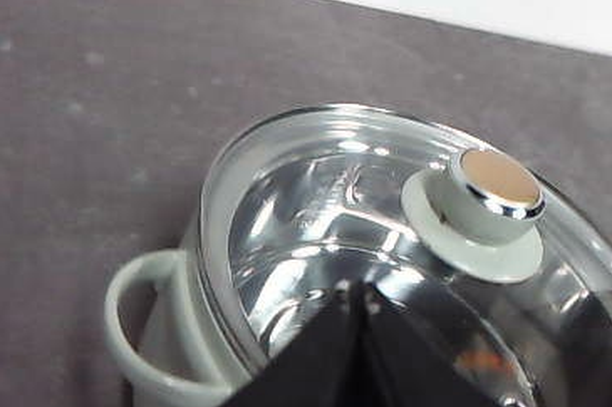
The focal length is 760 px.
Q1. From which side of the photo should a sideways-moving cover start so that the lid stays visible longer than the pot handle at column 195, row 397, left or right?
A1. left

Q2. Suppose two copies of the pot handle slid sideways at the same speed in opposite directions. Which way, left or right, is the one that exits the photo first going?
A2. left

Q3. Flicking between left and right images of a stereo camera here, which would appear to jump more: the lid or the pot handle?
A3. the pot handle

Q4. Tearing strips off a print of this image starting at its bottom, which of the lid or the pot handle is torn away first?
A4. the pot handle

